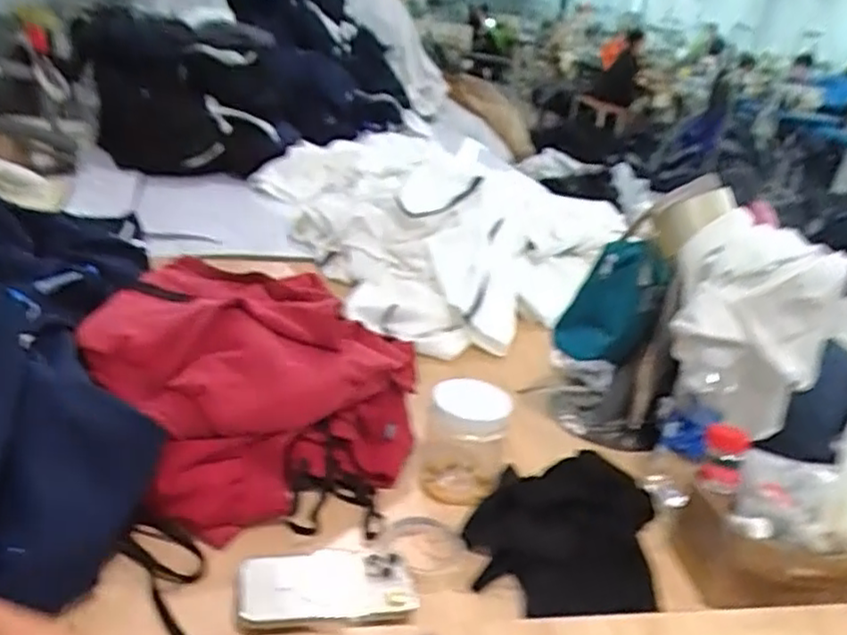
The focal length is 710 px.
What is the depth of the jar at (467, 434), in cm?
88.8
